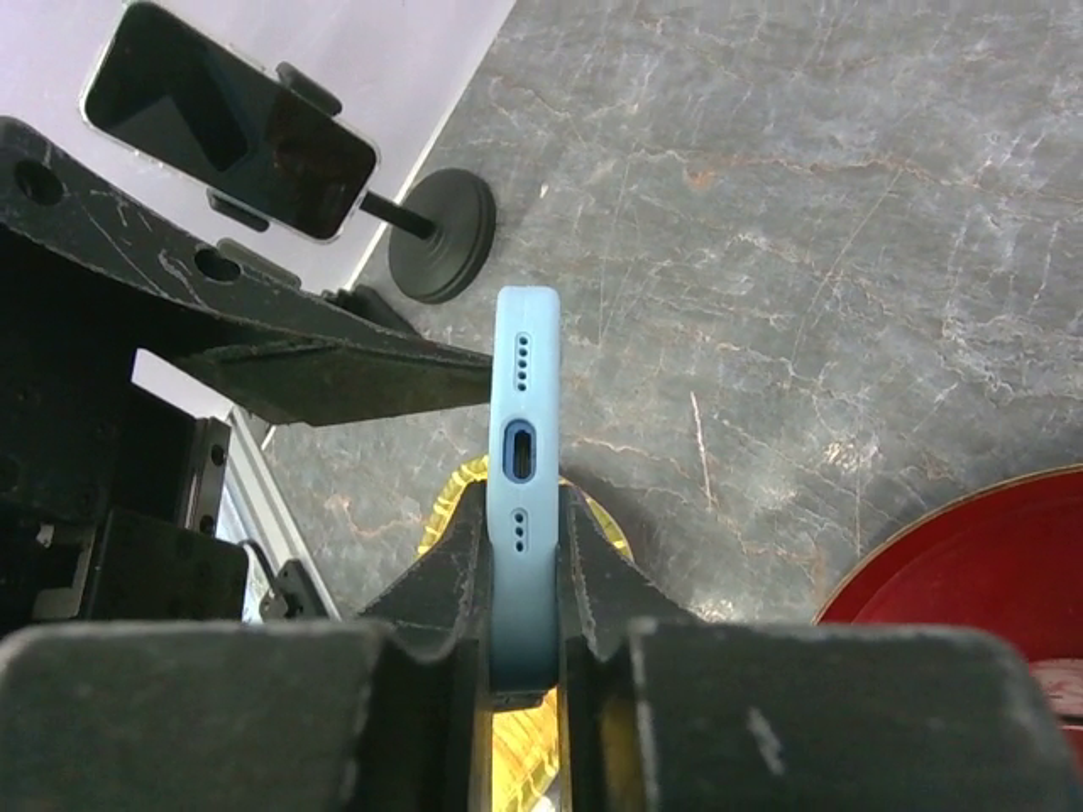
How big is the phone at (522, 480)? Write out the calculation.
Physical span ≈ 7.2 cm
Edges: (521, 704), (524, 288)
Span in the image = √((524 − 521)² + (704 − 288)²) = 416 px
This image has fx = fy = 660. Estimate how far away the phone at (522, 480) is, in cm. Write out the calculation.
Depth = focal length × physical span / span in the image = 660 × 7.2 / 416 = 11.4 cm
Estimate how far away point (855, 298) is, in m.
0.339
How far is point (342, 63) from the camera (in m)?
0.571
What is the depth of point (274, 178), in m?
0.388
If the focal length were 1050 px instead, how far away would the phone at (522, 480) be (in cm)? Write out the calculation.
Depth = focal length × physical span / span in the image = 1050 × 7.2 / 416 = 18.2 cm
